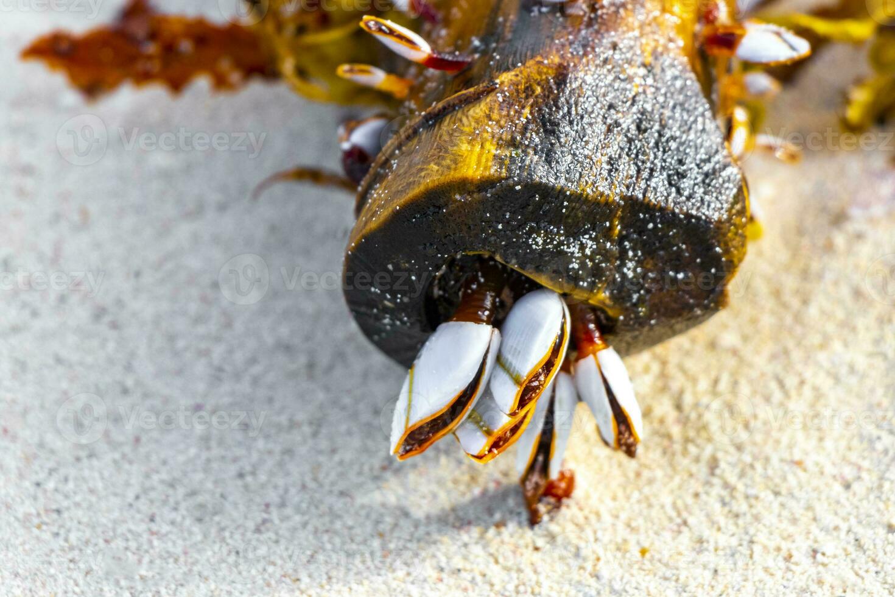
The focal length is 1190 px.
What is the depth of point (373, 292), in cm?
14.9
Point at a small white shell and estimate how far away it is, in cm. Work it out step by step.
Pixel: (445, 377)
Edges: (391, 450), (486, 325)
Span in the image = √((486 − 391)² + (450 − 325)²) = 157 px
Real span ≈ 1.9 cm
Distance from the camera = focal length × real span / span in the image = 1190 × 1.9 / 157 = 14.4 cm
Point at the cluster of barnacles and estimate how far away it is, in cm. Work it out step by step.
Pixel: (515, 383)
Edges: (411, 365), (635, 401)
Span in the image = √((635 − 411)² + (401 − 365)²) = 227 px
Real span ≈ 2.7 cm
Distance from the camera = focal length × real span / span in the image = 1190 × 2.7 / 227 = 14.2 cm
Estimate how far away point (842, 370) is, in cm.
17.3
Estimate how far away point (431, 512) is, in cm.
16.1
